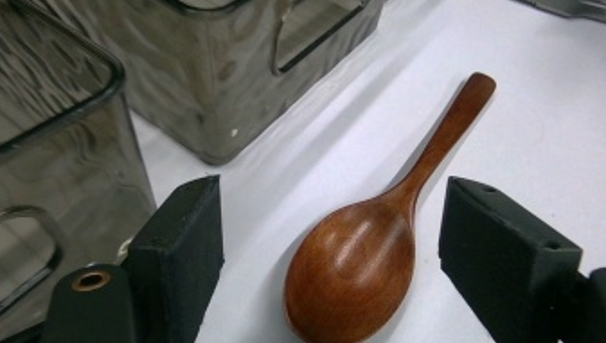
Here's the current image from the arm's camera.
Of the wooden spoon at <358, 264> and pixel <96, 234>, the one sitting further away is the wooden spoon at <358, 264>.
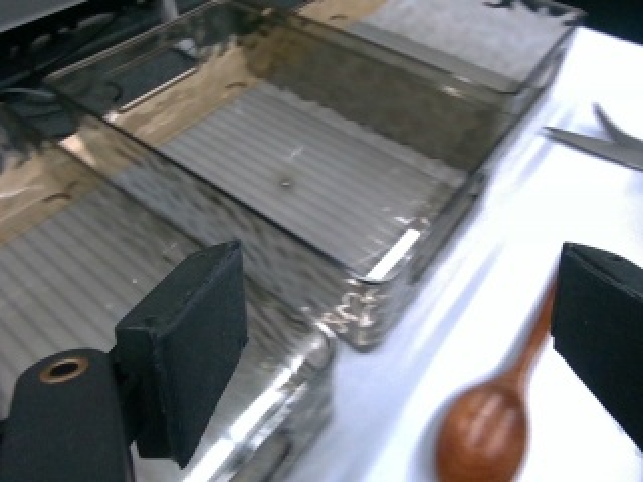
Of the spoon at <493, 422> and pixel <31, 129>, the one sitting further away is pixel <31, 129>.
